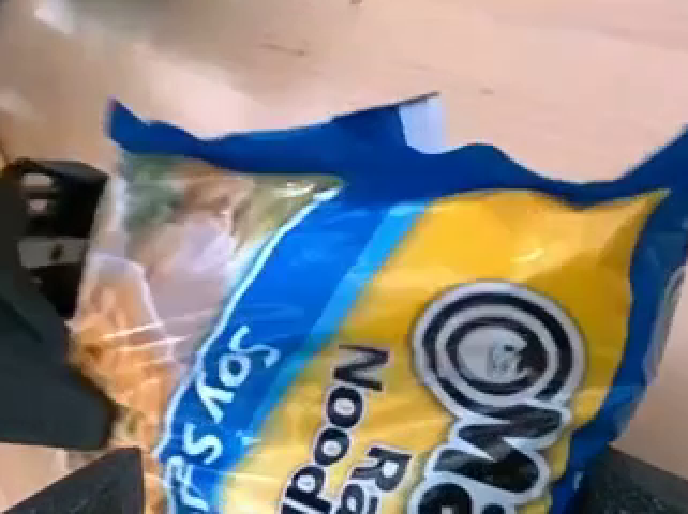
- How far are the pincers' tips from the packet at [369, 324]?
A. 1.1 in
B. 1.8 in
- A
